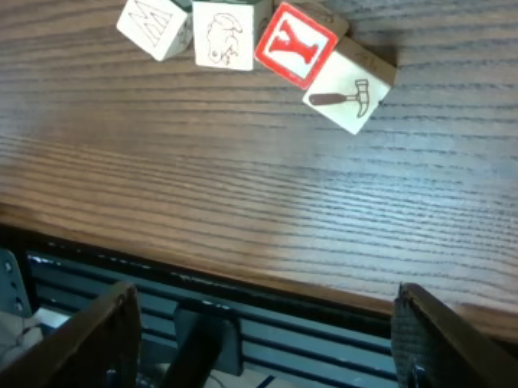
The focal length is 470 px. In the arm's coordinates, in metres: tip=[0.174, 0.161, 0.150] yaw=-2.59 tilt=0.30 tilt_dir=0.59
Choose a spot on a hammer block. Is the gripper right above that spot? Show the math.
Hammer block: at (357, 78)
Going straight down, the gripper lands at: (354, 95)
Offset right in the image ≈ 0.001 m
Offset up in the image ≈ 0.008 m
Image right, in the arm's axes = (cos(yaw), sin(yaw)) = (cos(-2.59), sin(-2.59)) = (-0.852, -0.524)
Image up, in the arm's axes = (-sin(yaw), cos(yaw)) = (0.524, -0.852)
Move = offset right · image right + offset up · image up = 0.001 · (-0.852, -0.524) + 0.008 · (0.524, -0.852) = (0.003, -0.007) m
Target = tip + move = (0.174, 0.161) + (0.003, -0.007) = (0.177, 0.154) m
Distance to move = √(0.003² + (-0.007)²) = 0.008 m
Lined up (within 0.02 m)? 0.008 < 0.02, so yes
